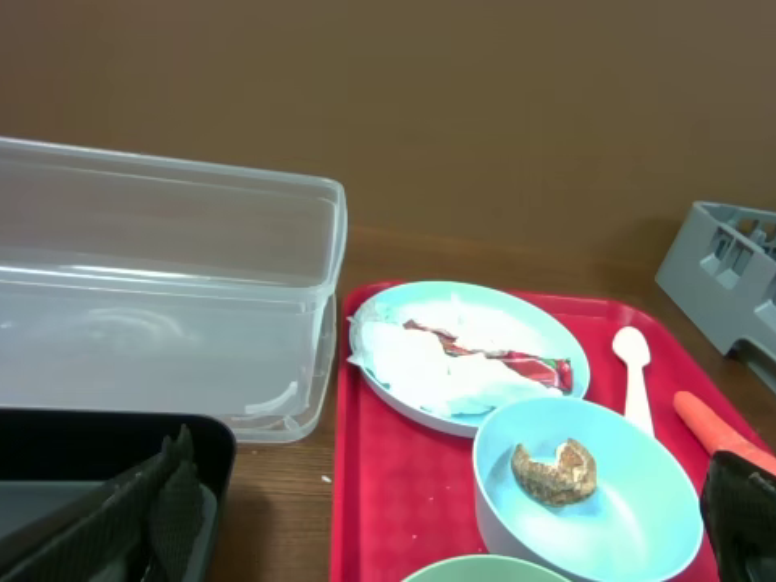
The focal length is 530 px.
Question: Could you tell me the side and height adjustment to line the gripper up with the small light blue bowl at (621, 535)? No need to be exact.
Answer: right 97mm, then down 182mm

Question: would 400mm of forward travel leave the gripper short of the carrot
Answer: no

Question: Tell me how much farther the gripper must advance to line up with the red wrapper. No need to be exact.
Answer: roughly 269mm

